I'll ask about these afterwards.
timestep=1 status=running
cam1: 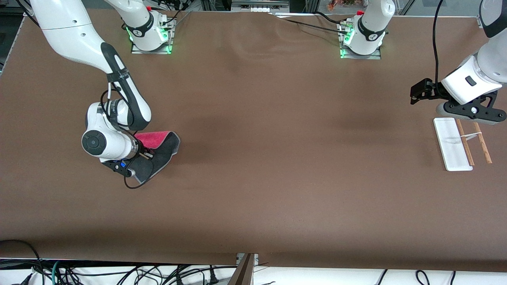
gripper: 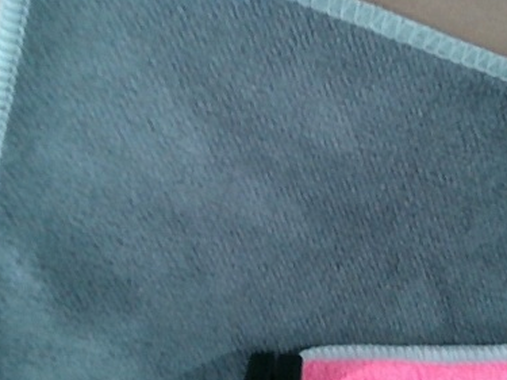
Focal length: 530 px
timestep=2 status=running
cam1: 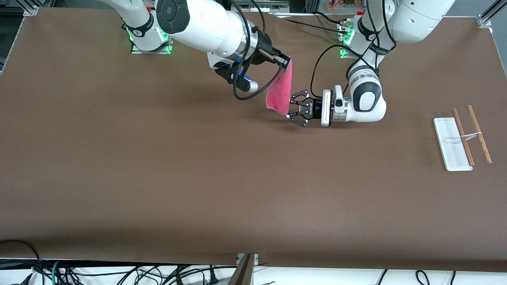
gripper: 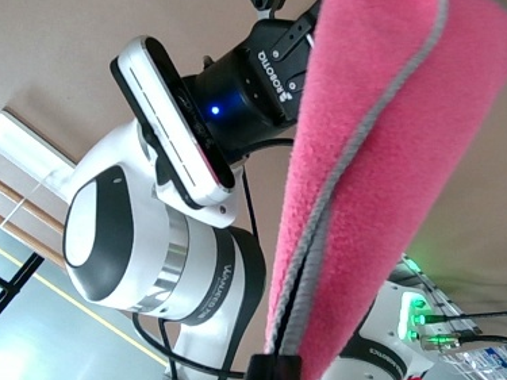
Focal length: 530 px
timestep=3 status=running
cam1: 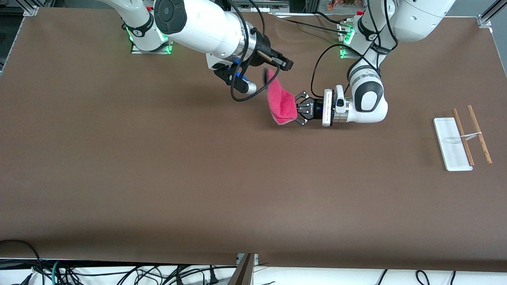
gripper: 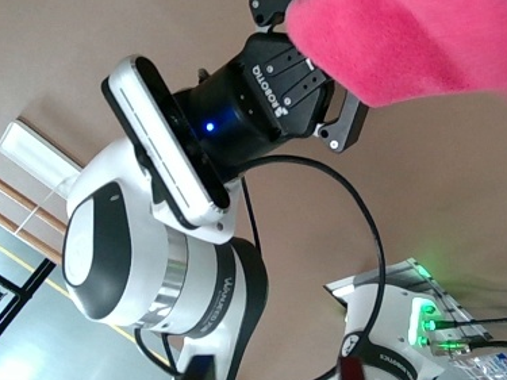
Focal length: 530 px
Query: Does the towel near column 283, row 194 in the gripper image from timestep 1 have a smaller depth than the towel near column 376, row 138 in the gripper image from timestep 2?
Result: Yep.
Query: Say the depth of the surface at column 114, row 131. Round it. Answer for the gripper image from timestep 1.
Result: 14 cm.
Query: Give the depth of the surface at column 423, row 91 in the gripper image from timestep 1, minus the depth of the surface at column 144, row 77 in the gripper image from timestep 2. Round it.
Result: -21 cm.
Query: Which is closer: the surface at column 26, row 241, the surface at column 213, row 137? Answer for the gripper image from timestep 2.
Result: The surface at column 213, row 137.
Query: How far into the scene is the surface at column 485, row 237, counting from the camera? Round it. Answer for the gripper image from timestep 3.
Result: 69 cm.
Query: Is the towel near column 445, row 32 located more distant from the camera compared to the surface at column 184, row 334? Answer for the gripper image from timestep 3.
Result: Nope.
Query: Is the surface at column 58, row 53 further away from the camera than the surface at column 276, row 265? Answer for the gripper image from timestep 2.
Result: Yep.
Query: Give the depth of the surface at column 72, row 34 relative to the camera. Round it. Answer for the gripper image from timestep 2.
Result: 72 cm.
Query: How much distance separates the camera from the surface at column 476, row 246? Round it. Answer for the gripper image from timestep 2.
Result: 71 cm.
